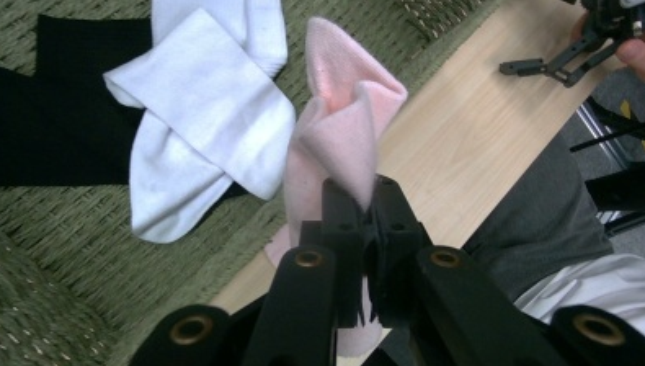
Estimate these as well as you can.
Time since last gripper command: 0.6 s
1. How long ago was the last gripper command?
The last gripper command was 0.6 s ago.
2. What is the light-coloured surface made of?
Pale wood or wood-look material
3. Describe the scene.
A black gripper is holding a soft pink sock-like item over a pale wooden surface. To the left, white socks and a black fabric item lie on a green woven surface. On the right, part of a person is visible, with a hand near another black mechanical device.
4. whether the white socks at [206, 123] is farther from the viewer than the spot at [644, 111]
No
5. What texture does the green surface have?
A woven texture
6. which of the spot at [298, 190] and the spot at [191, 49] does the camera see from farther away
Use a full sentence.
Of the spot at [298, 190] and the spot at [191, 49], the more distant from the viewpoint is the spot at [191, 49].
